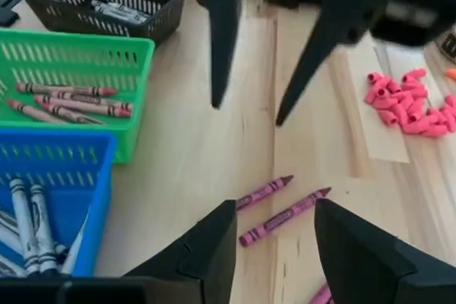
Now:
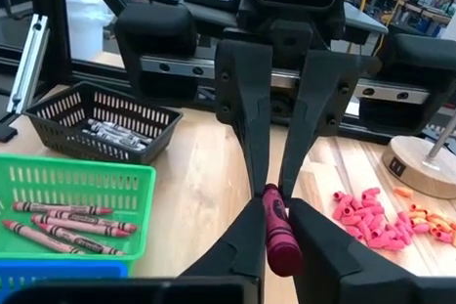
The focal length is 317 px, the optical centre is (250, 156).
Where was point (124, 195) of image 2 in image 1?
[126, 75]
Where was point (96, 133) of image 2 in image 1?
[98, 12]
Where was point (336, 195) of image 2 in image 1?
[370, 76]
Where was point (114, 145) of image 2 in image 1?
[114, 20]
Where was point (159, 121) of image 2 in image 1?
out of view
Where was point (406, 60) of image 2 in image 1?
moved
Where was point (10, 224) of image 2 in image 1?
[13, 104]
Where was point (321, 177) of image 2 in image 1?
[355, 59]
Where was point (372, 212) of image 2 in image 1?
[412, 95]
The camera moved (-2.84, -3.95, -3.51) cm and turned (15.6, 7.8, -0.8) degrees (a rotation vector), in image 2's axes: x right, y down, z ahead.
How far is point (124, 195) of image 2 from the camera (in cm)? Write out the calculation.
Match in image 1: (126, 75)
Lens distortion: small
Corrected for the turn = (126, 75) rotated by (-15.6, -7.8, 0.8) degrees = (79, 159)
Disparity in x = 79 - 124 = -45 px
Pixels from centre = 79 - 250 = -171 px
Depth = (focal length * move right - pixels from centre * move ahead) / disparity = (317 * (-2.84) - (-171) * (-3.51)) / (-45) = (-900.28 - 600.21) / (-45) = -1500.49 / (-45) = 33.3 cm
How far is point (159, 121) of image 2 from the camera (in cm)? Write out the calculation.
Match in image 1: out of view, so can't triangulate
Estimated depth ≈ 44.5 cm
